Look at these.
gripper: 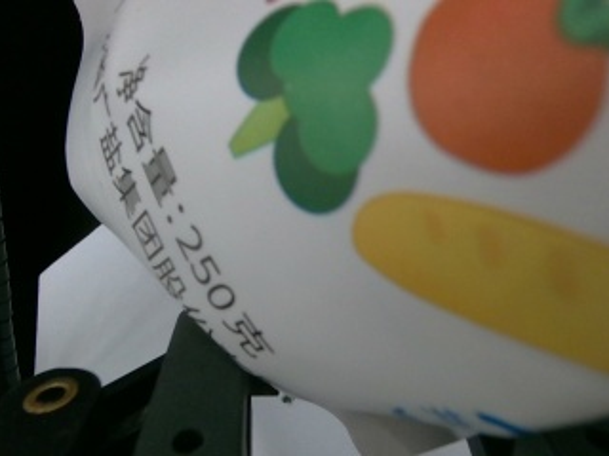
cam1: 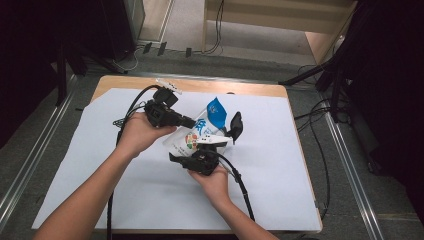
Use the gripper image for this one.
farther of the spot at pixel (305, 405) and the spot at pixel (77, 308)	the spot at pixel (77, 308)
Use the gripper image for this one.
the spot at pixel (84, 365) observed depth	260 millimeters
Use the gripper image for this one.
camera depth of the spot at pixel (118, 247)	352 millimeters
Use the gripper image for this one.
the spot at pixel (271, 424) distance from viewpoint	169 millimeters
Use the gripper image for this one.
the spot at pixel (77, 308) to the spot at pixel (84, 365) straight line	70 millimeters
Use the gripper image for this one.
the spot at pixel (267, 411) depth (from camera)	174 millimeters
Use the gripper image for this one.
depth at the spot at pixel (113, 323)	276 millimeters
